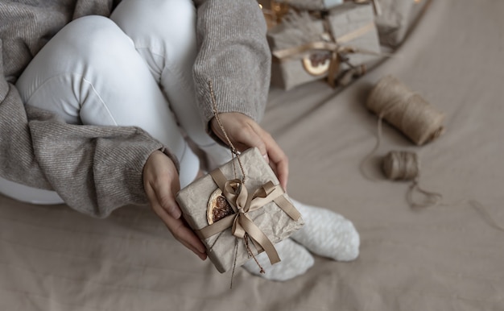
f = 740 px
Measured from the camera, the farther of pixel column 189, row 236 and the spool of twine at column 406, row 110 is the spool of twine at column 406, row 110.
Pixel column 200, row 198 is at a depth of 0.766 m.
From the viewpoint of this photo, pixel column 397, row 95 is 1.193 m away.
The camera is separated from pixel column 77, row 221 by 1.070 m.
